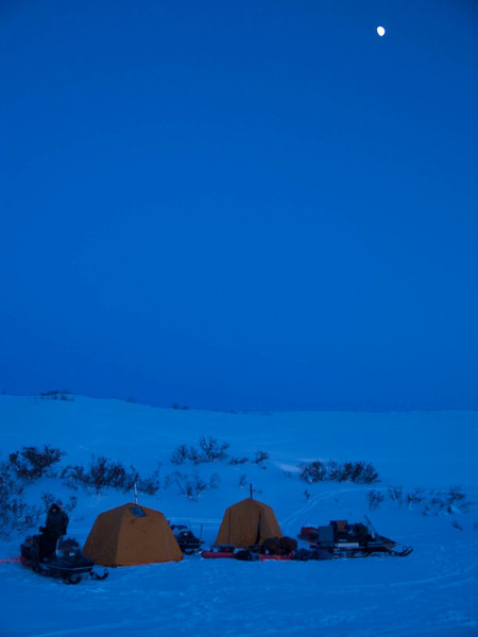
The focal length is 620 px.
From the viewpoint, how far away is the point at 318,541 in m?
13.0

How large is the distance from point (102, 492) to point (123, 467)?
3.38 metres

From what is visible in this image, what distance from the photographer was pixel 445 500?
755 inches

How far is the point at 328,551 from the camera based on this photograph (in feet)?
41.5

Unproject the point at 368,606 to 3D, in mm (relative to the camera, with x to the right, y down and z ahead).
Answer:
(1755, 3922, 8375)

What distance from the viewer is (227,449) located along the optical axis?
81.9ft

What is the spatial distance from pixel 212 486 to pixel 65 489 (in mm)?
4620

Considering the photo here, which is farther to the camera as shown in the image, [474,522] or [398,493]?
[398,493]

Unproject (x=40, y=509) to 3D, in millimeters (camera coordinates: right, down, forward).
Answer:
(-5052, 4862, 15703)

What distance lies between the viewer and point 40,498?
16.5 m

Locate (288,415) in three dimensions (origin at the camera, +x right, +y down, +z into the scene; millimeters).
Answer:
(2970, 5845, 37031)

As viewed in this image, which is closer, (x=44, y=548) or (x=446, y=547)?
(x=44, y=548)

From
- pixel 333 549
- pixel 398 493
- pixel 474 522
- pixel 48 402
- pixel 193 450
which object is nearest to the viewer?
pixel 333 549

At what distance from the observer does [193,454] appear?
75.2ft

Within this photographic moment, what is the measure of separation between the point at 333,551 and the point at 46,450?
10372 millimetres

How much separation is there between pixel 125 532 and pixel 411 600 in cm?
556

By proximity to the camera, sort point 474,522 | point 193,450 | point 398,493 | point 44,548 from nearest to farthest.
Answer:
1. point 44,548
2. point 474,522
3. point 398,493
4. point 193,450

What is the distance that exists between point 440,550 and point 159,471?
10.7 metres

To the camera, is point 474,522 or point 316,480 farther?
point 316,480

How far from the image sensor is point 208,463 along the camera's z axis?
2227 cm

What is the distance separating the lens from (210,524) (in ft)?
52.4

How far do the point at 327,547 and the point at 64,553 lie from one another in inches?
215

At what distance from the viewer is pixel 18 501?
52.3ft
